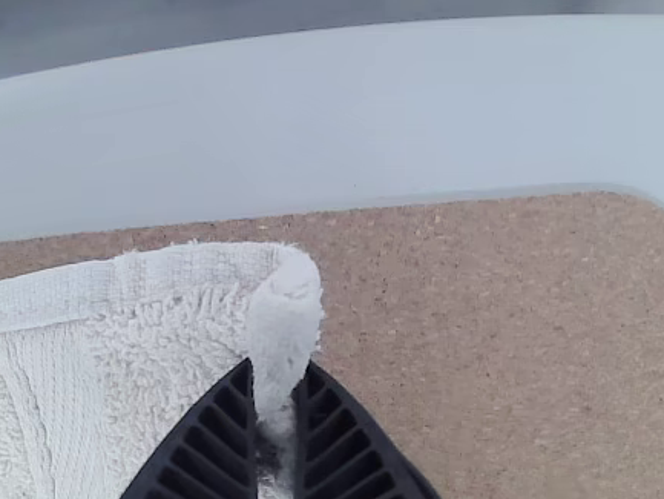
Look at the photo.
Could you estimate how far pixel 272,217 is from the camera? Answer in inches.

8.9 in

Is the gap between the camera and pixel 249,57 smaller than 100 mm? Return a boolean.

false

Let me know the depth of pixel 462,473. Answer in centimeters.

20.6 cm

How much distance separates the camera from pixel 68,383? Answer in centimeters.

21.5 cm

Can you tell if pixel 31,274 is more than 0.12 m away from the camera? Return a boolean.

true

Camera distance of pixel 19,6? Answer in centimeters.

54.0 cm

